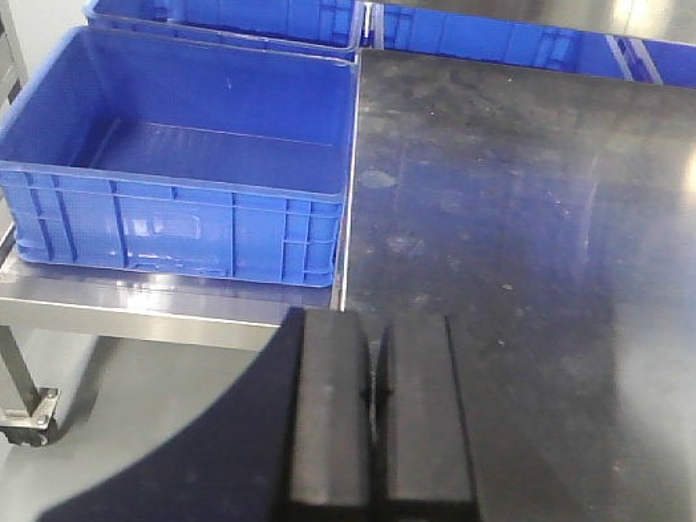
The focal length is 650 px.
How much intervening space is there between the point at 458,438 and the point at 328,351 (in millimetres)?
28

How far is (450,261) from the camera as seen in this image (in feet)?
1.278

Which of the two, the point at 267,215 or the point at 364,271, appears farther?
the point at 267,215

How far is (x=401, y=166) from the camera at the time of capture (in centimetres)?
44.4

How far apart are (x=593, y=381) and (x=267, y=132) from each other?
2.708 feet

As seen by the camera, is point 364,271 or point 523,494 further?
point 364,271

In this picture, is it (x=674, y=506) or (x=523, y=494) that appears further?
(x=674, y=506)

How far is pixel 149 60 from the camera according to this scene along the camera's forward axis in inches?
39.10

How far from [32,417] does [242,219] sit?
526 millimetres

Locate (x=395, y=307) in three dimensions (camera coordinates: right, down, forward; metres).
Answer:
(0.025, 0.025, 0.360)

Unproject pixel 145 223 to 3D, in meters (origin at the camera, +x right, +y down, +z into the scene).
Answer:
(-0.245, -0.045, 0.800)

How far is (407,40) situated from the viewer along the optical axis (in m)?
1.119

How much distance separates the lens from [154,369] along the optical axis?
1237mm

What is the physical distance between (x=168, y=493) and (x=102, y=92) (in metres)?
1.065

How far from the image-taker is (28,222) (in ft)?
2.645

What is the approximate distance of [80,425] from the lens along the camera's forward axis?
1148 mm

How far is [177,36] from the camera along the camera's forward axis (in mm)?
999

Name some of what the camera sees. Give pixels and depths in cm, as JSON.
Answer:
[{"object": "blue crate", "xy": [198, 148], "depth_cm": 104.7}]
